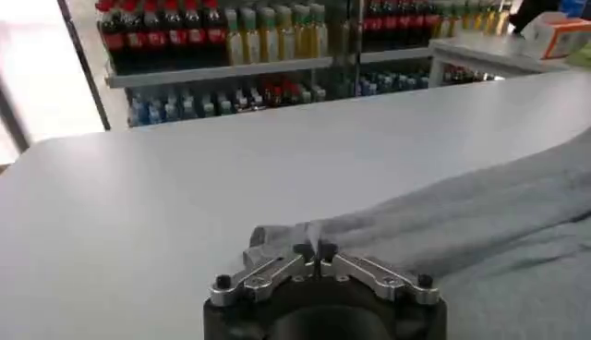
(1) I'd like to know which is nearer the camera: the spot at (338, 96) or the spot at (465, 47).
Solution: the spot at (465, 47)
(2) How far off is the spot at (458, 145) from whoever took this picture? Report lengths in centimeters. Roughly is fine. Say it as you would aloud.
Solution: forty-two centimetres
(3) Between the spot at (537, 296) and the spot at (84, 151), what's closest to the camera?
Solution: the spot at (537, 296)
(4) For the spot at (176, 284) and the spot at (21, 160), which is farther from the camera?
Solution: the spot at (21, 160)
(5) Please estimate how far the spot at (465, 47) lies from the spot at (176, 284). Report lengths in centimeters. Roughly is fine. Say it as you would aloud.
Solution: one hundred twenty-three centimetres
